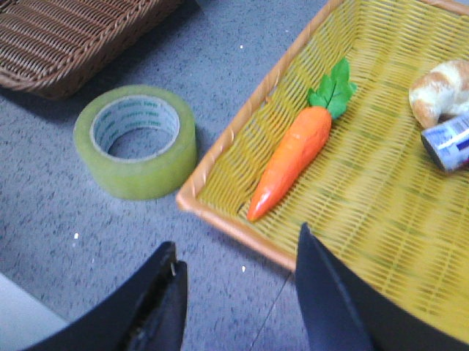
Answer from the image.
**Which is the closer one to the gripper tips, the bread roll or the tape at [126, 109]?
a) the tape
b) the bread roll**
a

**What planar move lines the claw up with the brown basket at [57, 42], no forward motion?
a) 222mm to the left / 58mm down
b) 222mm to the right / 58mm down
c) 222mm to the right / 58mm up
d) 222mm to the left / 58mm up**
d

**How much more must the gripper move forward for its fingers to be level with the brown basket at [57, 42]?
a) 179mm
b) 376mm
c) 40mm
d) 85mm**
b

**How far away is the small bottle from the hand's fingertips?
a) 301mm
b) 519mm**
a

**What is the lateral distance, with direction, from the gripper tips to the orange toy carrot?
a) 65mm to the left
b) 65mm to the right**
b

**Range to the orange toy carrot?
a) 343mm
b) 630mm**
a

